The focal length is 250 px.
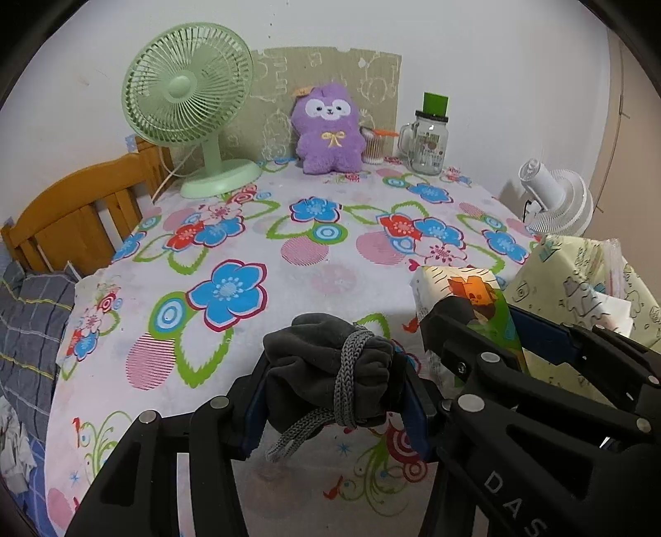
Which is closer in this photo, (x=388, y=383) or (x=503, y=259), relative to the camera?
(x=388, y=383)

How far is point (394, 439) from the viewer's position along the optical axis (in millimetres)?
142

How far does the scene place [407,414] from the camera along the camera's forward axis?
82 millimetres

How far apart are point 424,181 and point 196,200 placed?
43.9 centimetres

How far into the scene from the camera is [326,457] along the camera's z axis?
0.442 ft

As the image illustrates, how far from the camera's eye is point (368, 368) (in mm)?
87

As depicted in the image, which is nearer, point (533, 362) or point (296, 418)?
point (296, 418)

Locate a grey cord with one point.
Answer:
[349,372]

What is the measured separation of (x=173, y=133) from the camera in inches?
10.88

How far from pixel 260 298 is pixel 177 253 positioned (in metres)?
0.15

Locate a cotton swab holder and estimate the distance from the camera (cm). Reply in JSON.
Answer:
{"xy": [374, 147], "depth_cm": 48.6}

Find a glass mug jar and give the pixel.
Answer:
(430, 143)

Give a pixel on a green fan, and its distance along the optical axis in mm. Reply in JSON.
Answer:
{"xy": [187, 95], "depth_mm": 234}

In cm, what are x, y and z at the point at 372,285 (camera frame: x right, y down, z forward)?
(3.8, -0.3, 24.3)

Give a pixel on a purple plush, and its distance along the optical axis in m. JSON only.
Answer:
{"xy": [328, 130], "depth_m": 0.411}

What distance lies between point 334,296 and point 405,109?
550mm

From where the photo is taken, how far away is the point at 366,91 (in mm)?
454

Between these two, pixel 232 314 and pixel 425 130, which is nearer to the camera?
pixel 232 314

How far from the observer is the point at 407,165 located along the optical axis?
521mm

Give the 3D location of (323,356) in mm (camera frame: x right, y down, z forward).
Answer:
(-4, 26, 94)

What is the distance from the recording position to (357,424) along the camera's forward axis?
0.09m

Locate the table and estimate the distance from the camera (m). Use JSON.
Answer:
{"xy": [331, 285], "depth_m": 0.241}

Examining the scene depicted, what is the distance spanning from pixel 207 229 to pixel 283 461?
0.992 ft
